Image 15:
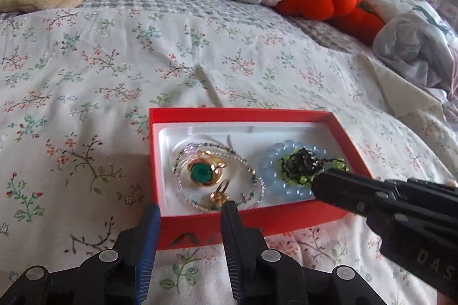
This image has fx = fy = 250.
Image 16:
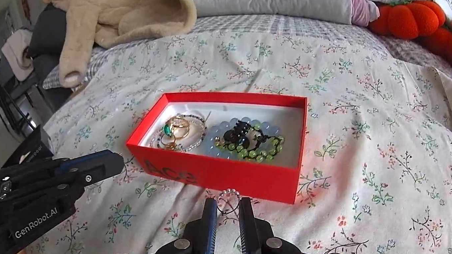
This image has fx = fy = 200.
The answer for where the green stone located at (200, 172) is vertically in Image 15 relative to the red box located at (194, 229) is up.
